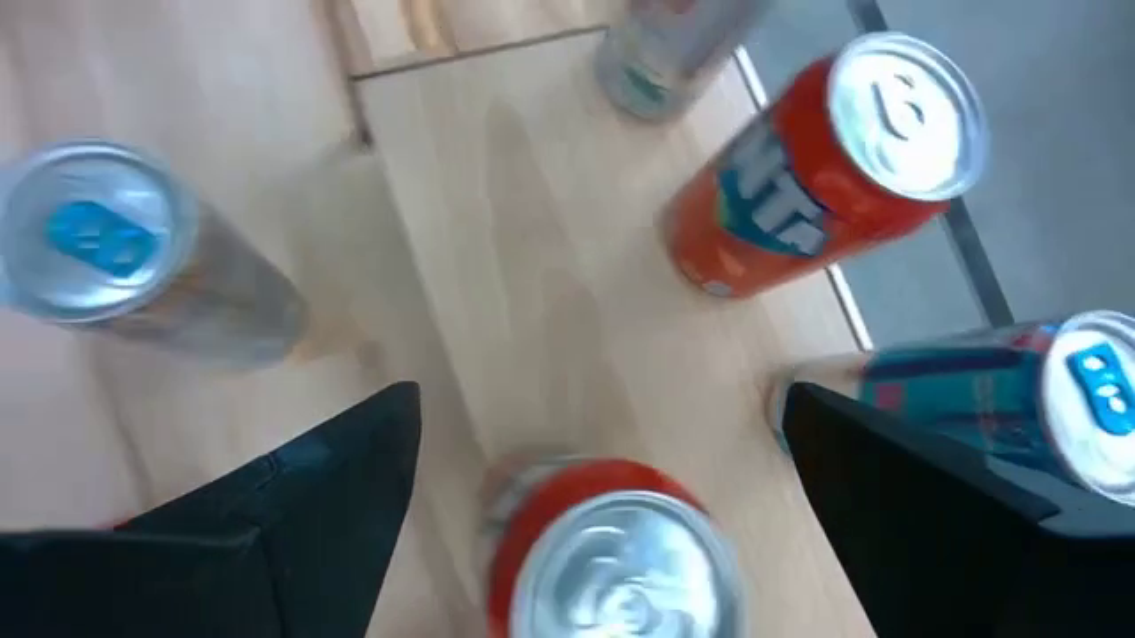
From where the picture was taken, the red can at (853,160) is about 16.7 cm away.
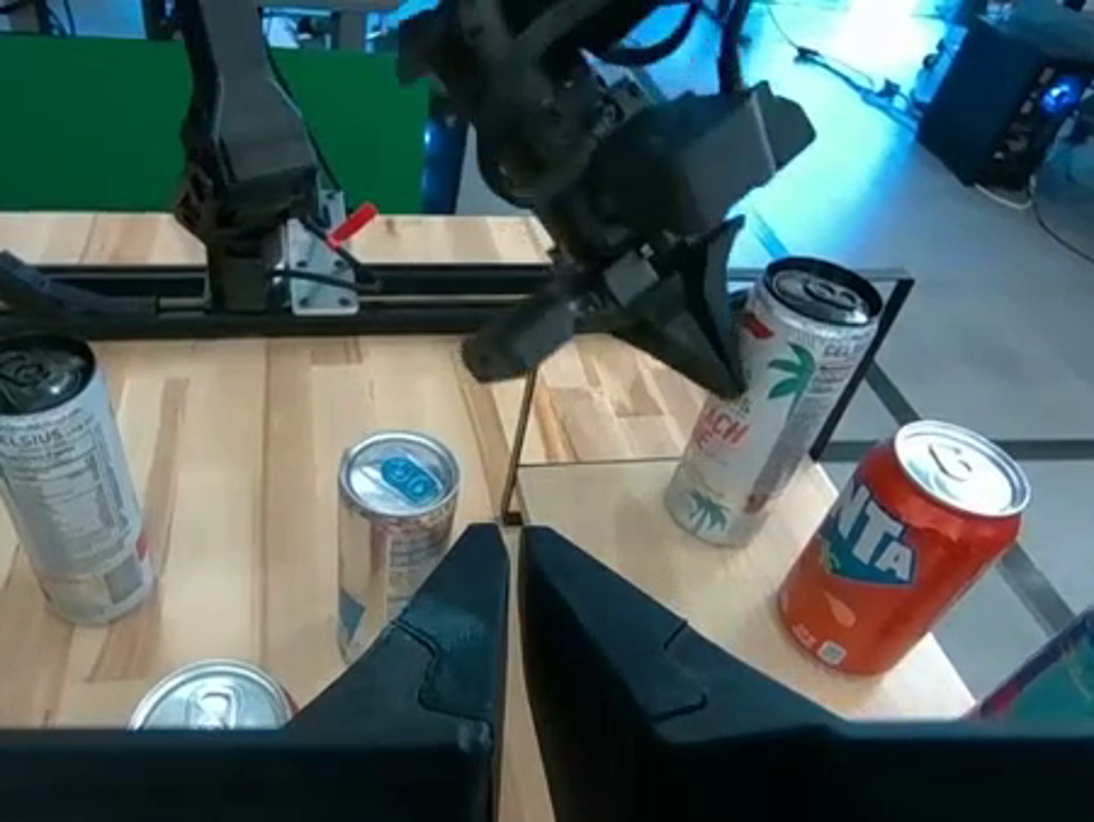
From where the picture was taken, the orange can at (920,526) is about 32.1 cm away.
